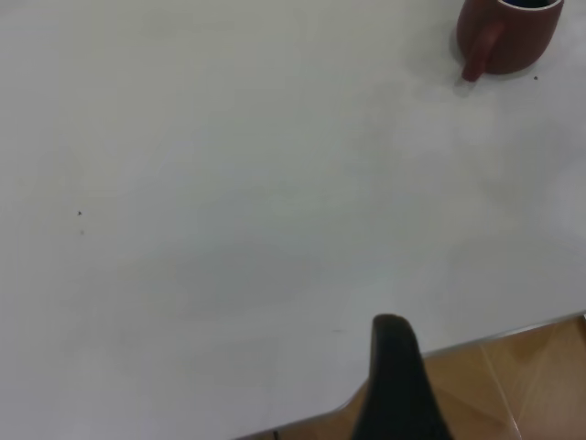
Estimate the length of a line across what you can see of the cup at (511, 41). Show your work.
Actual size: about 9.1 cm
Edges: (456, 41), (549, 41)
Size in pixels = 549 - 456 = 93 px
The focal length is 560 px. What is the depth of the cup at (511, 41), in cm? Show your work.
Distance from the camera = focal length * actual size / size in pixels = 560 * 9.1 / 93 = 54.8 cm
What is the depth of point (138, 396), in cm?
46.3
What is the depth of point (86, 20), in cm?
64.7
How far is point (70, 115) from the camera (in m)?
0.59
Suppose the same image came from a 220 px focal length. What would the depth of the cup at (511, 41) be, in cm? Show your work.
Distance from the camera = focal length * actual size / size in pixels = 220 * 9.1 / 93 = 21.5 cm
